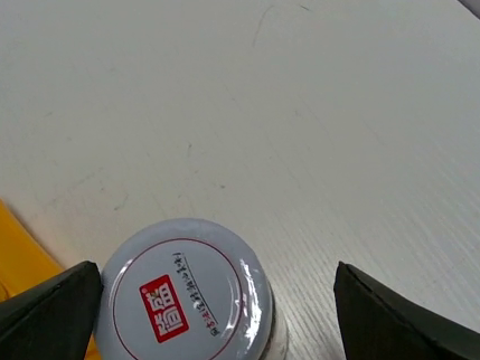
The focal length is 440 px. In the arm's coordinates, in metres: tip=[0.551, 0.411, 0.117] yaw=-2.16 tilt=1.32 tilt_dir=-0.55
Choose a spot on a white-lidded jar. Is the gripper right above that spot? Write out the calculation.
White-lidded jar: at (191, 329)
Spot straight below the gripper: (216, 272)
Error right in the image ≈ -0.007 m
Error up in the image ≈ -0.019 m
Image right, in the arm's axes = (cos(yaw), sin(yaw)) = (cos(-2.16), sin(-2.16)) = (-0.556, -0.831)
Image up, in the arm's axes = (-sin(yaw), cos(yaw)) = (0.831, -0.556)
Move = error right × image right + error up × image up = -0.007 × (-0.556, -0.831) + (-0.019) × (0.831, -0.556) = (-0.012, 0.016) m
Goal = tip + move = (0.551, 0.411) + (-0.012, 0.016) = (0.539, 0.427) m
Distance to move = √((-0.012)² + 0.016²) = 0.02000 m
Lined up (within 0.02 m)? 0.02000 ≥ 0.02, so no
